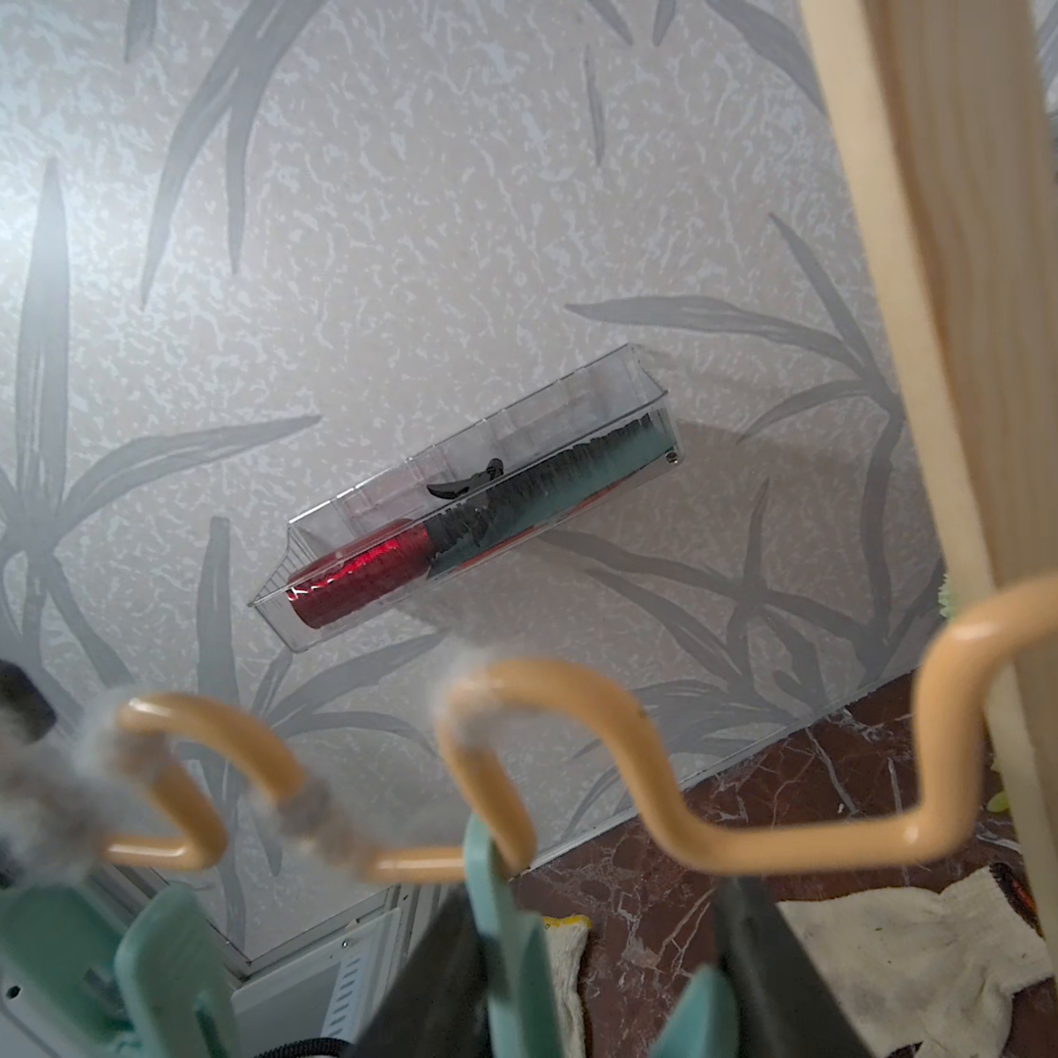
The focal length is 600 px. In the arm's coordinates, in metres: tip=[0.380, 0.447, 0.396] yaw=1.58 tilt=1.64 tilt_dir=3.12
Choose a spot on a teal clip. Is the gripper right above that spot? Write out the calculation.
Teal clip: at (498, 906)
Where the gripper would land: (606, 872)
Gap right in the image ~ -0.010 m
Gap up in the image ~ -0.012 m
Image right, in the arm's axes = (cos(yaw), sin(yaw)) = (cos(1.58), sin(1.58)) = (-0.009, 1.000)
Image up, in the arm's axes = (-sin(yaw), cos(yaw)) = (-1.000, -0.009)
Move = gap right * image right + gap up * image up = -0.010 * (-0.009, 1.000) + (-0.012) * (-1.000, -0.009) = (0.012, -0.010) m
Target = tip + move = (0.380, 0.447) + (0.012, -0.010) = (0.392, 0.437) m
Distance to move = sqrt(0.012**2 + (-0.010)**2) = 0.016 m
Lined up (within 0.02 m)? 0.016 < 0.02, so yes
